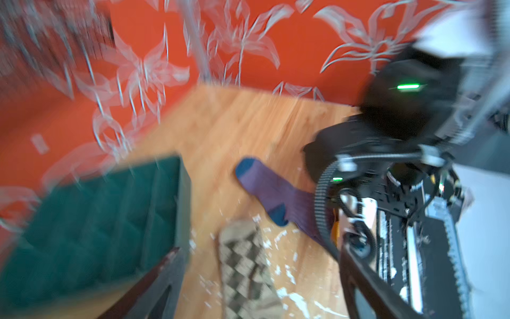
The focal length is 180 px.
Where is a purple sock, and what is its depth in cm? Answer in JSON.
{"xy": [287, 203], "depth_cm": 40.6}
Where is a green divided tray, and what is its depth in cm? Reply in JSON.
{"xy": [107, 224], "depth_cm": 37.5}
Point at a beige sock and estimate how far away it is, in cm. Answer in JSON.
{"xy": [250, 297], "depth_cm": 30.0}
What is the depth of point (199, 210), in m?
0.422
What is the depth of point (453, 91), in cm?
16.6
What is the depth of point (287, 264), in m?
0.336
